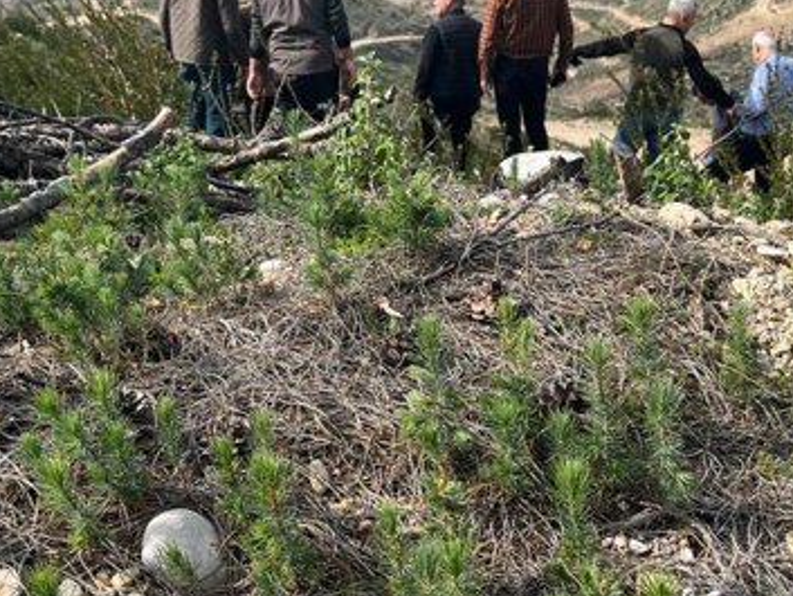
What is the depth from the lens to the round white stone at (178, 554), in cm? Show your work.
Edges: (140, 551), (224, 552)
Actual size across the view ≈ 20.3 cm
Size in pixels = √((224 - 140)² + (552 - 551)²) = 84 px
Focal length ≈ 1140 px
Distance = focal length · actual size / size in pixels = 1140 · 20.3 / 84 = 275.5 cm
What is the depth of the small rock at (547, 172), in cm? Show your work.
Edges: (498, 174), (584, 167)
Actual size across the view ≈ 35.7 cm
Size in pixels = √((584 - 498)² + (174 - 167)²) = 86 px
Distance = focal length · actual size / size in pixels = 1140 · 35.7 / 86 = 473.2 cm
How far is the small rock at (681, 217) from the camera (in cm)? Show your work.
Edges: (662, 204), (708, 230)
Actual size across the view ≈ 18.6 cm
Size in pixels = √((708 - 662)² + (230 - 204)²) = 53 px
Distance = focal length · actual size / size in pixels = 1140 · 18.6 / 53 = 400.1 cm
